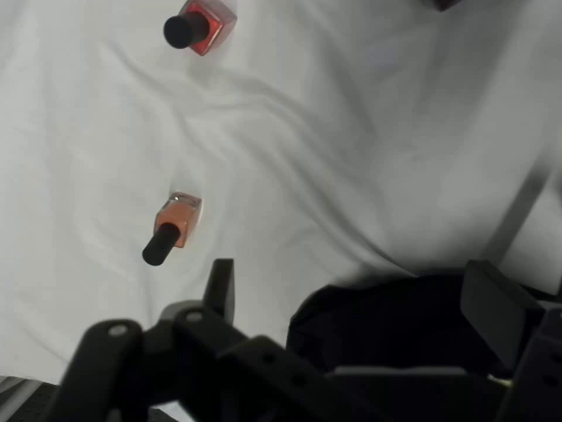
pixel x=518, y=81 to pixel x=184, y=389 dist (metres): 0.301
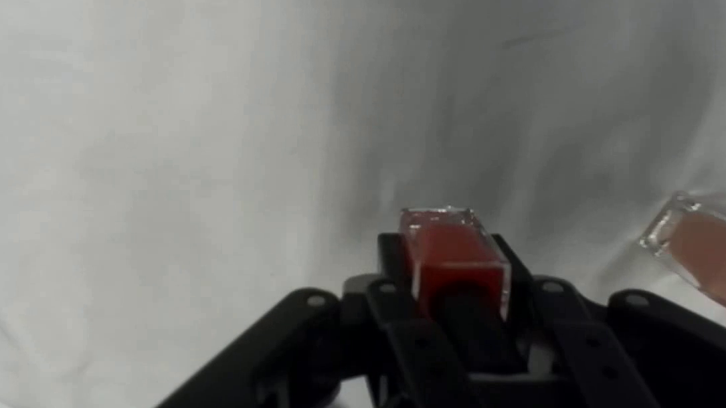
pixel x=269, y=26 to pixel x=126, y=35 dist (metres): 0.058
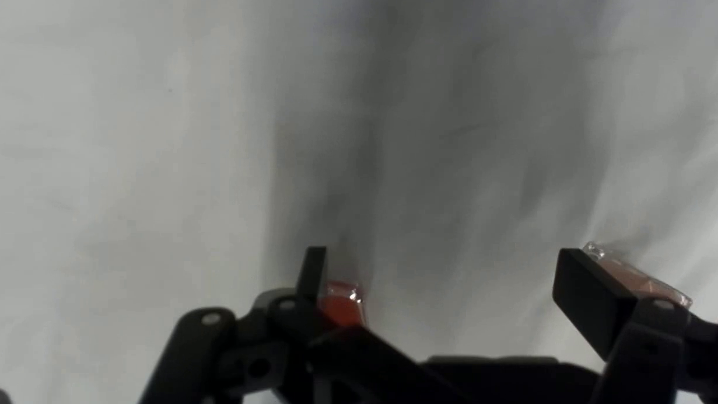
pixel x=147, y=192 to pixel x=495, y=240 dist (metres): 0.169
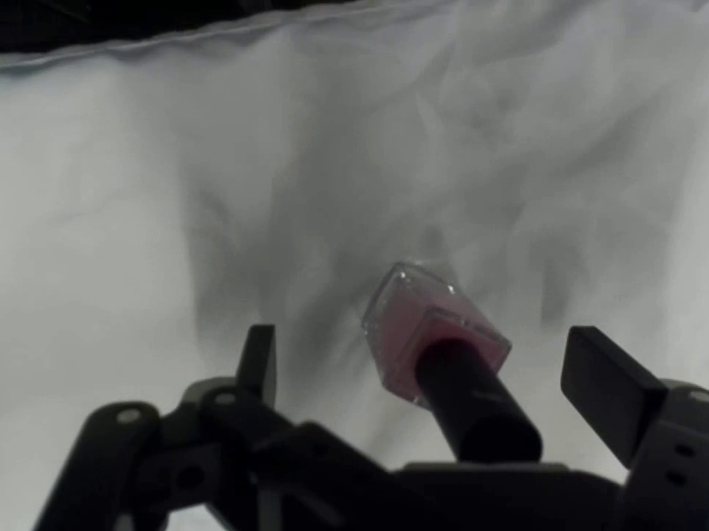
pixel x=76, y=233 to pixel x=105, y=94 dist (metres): 0.044
